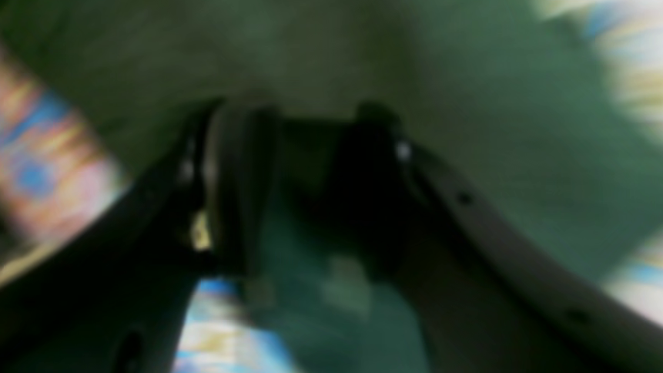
The spot at <472, 339> is how far from the camera (cm)? Answer: roughly 7.3 centimeters
What is the distance between the camera and the spot at <199, 347> (cm)? Answer: roughly 18.4 centimeters
Need depth of the spot at <476, 302> from the camera. (Unit: cm) Answer: roughly 7.0 centimeters
Order the spot at <578, 28> and the spot at <78, 366> by distance to the camera: which is closest? Answer: the spot at <78, 366>
What depth does the camera see the spot at <597, 82> at (cm)? Answer: roughly 15.7 centimeters
